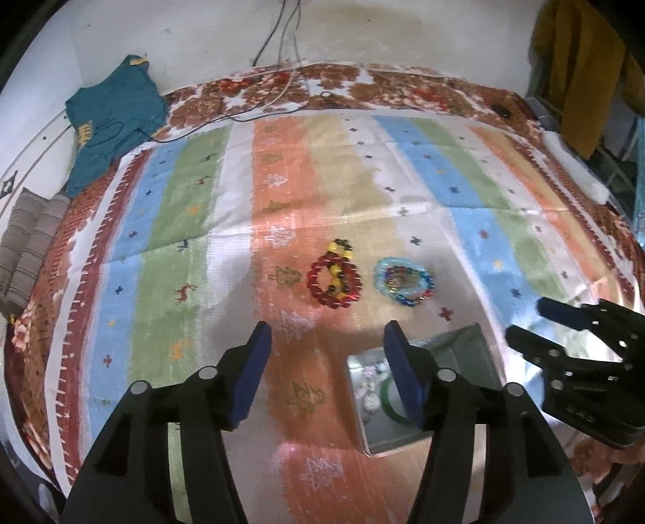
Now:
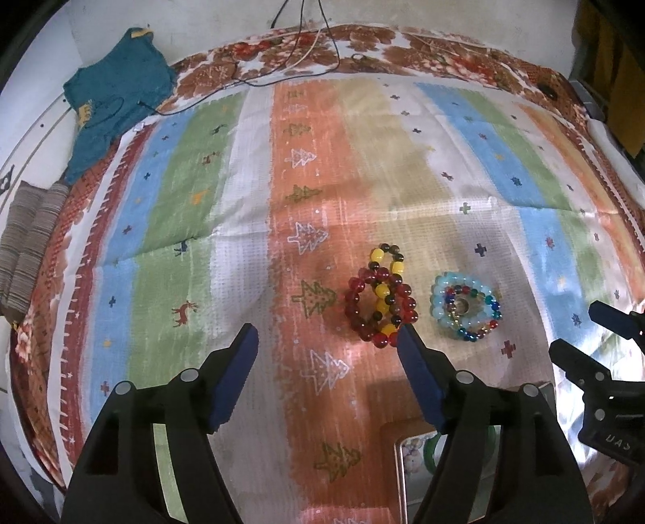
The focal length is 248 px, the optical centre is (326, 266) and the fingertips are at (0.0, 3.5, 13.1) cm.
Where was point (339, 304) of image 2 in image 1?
[303, 280]
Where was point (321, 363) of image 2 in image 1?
[290, 319]
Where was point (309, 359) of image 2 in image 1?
[281, 317]
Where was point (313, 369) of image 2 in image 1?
[284, 323]
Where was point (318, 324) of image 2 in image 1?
[288, 294]
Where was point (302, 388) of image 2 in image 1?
[276, 337]
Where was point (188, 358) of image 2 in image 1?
[186, 324]
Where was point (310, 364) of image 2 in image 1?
[282, 320]
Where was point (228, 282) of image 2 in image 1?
[220, 268]
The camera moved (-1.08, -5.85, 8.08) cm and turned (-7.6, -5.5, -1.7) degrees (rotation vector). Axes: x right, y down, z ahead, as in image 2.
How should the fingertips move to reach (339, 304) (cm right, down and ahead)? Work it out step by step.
Same point in image 1: (303, 280)
Lens distortion: small
Without the rotation = (303, 280) rotated by (7.6, 5.5, 1.7) degrees = (327, 247)
Shift in y = 247 − 304 = -57 px
Pixels from centre = 247 − 266 = -19 px
Depth = (focal length × move down − pixels from centre × move ahead) / shift = (248 × (-5.85) − (-19) × 8.08) / (-57) = (-1450.8 − (-153.52)) / (-57) = -1297.28 / (-57) = 22.8 cm
Right of the camera = (x − centre x) × depth / focal length = (339 − 326) × 22.8 / 248 = 1.2 cm
Down from the camera = (y − centre y) × depth / focal length = (304 − 266) × 22.8 / 248 = 3.5 cm
Offset = (right, down, depth) − fingertips = (1.2, 3.5, 22.8) − (0.0, 3.5, 13.1) = (1.2, 0.0, 9.7) cm
Between the fingers? no
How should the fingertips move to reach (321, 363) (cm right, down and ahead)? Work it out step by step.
Same point in image 1: (290, 319)
Lens distortion: small
Without the rotation = (290, 319) rotated by (7.6, 5.5, 1.7) degrees = (313, 284)
Shift in y = 284 − 363 = -79 px
Pixels from centre = 284 − 266 = 18 px
Depth = (focal length × move down − pixels from centre × move ahead) / shift = (248 × (-5.85) − 18 × 8.08) / (-79) = (-1450.8 − 145.44) / (-79) = -1596.24 / (-79) = 20.2 cm
Right of the camera ≈ -0.5 cm
Down from the camera ≈ 8.4 cm
Offset = (right, down, depth) − fingertips = (-0.5, 8.4, 20.2) − (0.0, 3.5, 13.1) = (-0.5, 4.9, 7.1) cm
Between the fingers? no
